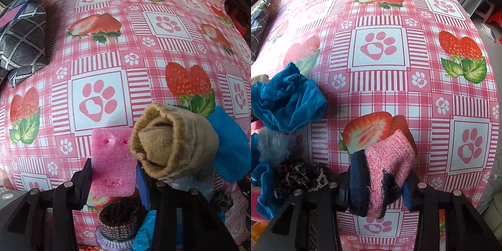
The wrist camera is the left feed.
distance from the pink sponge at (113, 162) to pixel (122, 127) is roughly 5cm
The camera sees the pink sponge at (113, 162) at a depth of 10cm.
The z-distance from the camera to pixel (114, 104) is 13cm.
